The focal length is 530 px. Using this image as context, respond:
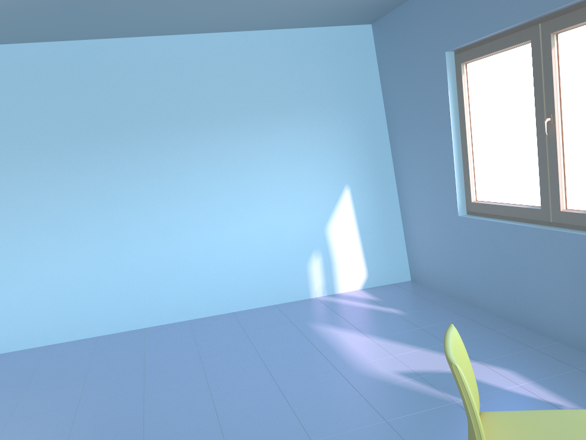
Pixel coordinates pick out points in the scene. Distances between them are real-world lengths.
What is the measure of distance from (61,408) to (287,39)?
11.7ft

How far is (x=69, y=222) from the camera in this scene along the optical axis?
4.41 metres

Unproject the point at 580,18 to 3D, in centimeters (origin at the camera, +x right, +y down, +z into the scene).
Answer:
(155, -109, 283)

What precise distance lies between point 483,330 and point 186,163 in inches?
109

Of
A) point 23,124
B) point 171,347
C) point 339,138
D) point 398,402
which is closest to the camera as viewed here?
point 398,402

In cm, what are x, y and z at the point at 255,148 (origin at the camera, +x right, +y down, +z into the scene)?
(-34, -65, 480)

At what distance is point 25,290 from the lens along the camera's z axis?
4384 millimetres

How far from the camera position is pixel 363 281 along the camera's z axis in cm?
502

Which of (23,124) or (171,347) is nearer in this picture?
(171,347)

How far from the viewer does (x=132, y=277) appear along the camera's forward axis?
4.56 metres

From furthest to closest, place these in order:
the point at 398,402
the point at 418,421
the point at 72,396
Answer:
the point at 72,396
the point at 398,402
the point at 418,421

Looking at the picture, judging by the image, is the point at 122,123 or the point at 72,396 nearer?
the point at 72,396

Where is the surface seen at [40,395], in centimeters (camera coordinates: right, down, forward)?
(-164, 114, 344)

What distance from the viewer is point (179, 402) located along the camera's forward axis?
309 cm

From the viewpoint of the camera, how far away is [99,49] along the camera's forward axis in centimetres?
449

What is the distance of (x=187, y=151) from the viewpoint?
15.2ft

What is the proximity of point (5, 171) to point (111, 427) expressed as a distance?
2.45 meters

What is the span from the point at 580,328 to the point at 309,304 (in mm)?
2237

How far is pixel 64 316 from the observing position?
4473 millimetres

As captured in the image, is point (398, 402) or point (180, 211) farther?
point (180, 211)

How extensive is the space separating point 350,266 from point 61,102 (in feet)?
9.54

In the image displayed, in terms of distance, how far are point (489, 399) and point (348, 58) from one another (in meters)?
3.44

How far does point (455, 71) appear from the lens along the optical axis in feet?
13.3
